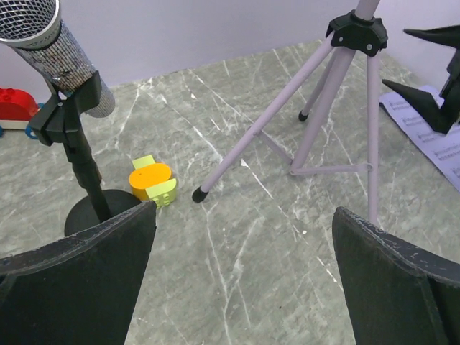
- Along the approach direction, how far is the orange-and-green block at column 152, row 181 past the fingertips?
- 20.3 cm
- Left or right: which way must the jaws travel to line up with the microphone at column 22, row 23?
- left
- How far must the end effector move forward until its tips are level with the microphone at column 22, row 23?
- 10.5 cm
